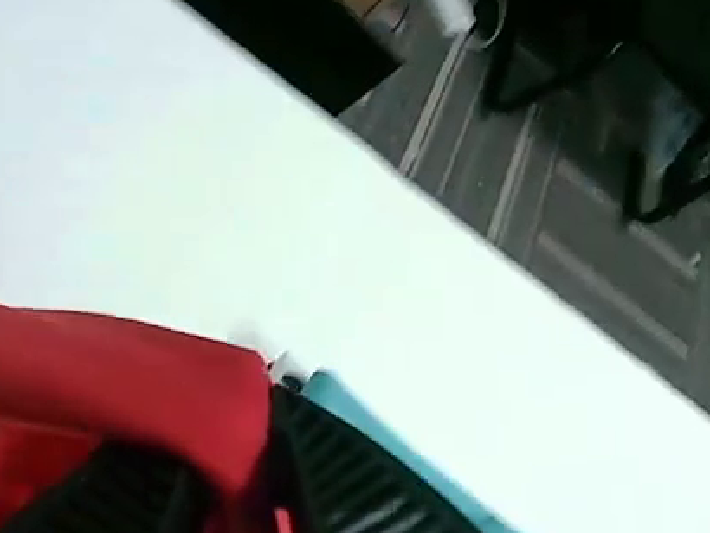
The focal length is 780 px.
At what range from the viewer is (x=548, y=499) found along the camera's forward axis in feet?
1.56

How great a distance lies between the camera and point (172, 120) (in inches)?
16.66

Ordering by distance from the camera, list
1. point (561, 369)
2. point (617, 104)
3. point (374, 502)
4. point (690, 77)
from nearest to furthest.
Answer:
point (374, 502), point (561, 369), point (690, 77), point (617, 104)

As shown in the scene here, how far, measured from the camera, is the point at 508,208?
1.83m

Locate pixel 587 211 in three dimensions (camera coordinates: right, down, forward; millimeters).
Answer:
(558, -131, 1977)

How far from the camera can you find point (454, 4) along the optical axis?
1.86 meters

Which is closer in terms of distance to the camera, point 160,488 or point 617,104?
point 160,488

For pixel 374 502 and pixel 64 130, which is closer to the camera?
pixel 374 502

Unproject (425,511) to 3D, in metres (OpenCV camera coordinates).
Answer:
(0.009, 0.031, 0.102)

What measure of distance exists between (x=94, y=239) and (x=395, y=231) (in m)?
0.19

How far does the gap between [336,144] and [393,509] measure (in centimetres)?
39.5

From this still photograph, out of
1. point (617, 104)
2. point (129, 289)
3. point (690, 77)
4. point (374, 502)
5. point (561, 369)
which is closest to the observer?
point (374, 502)

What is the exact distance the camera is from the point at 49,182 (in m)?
0.37

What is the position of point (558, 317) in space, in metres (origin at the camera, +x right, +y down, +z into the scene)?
(0.133, 0.034, 0.535)

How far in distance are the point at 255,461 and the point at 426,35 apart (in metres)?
1.87

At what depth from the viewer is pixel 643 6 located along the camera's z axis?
1589mm

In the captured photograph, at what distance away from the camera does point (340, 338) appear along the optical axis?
1.424 ft

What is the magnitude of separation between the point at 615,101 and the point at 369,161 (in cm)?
187.7

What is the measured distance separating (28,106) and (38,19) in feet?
0.17

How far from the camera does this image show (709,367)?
2019 millimetres

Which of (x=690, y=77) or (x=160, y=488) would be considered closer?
(x=160, y=488)

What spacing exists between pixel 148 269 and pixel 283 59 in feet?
2.98

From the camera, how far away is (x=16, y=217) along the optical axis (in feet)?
1.17
